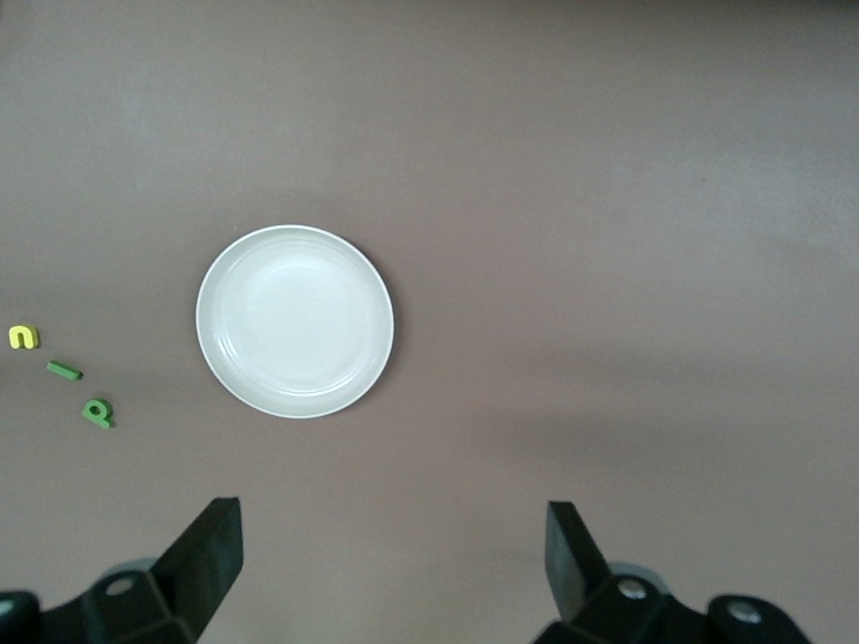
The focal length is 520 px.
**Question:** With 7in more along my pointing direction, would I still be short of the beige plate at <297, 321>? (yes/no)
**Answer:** Yes.

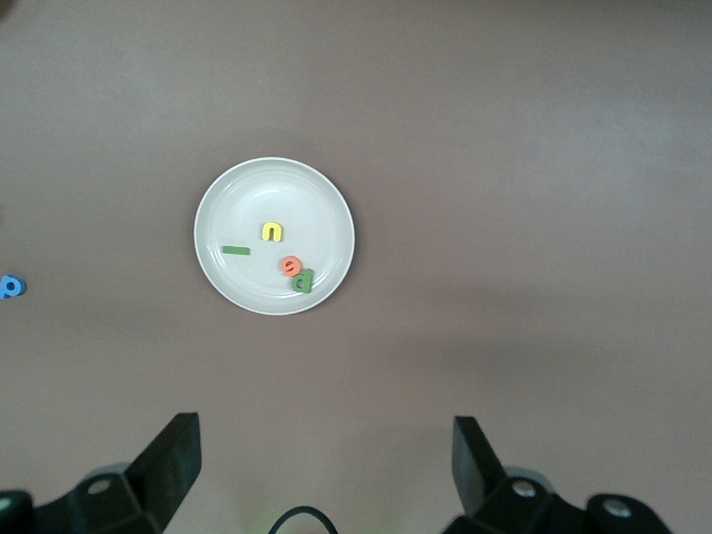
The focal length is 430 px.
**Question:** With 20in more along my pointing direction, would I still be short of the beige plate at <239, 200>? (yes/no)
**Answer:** No.

